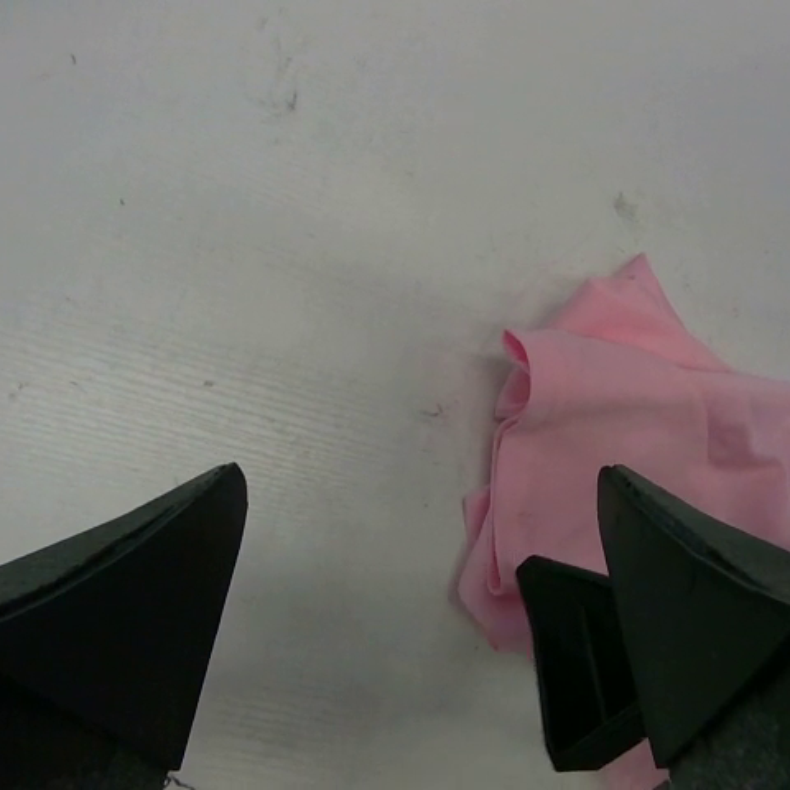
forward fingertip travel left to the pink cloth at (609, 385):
10 cm
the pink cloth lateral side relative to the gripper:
right
